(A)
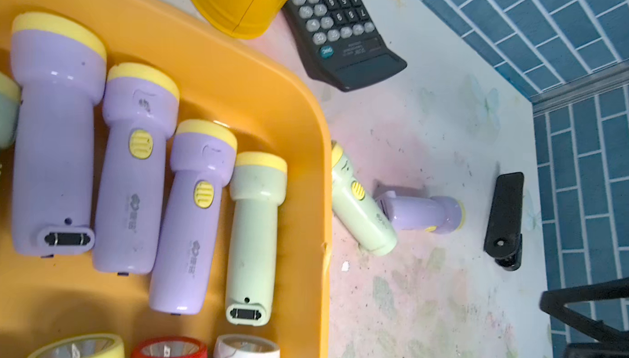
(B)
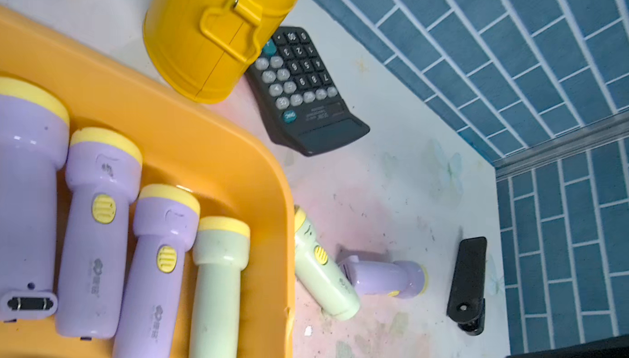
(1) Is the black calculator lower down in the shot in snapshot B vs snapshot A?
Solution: yes
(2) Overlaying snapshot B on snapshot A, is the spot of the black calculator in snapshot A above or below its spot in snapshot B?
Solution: above
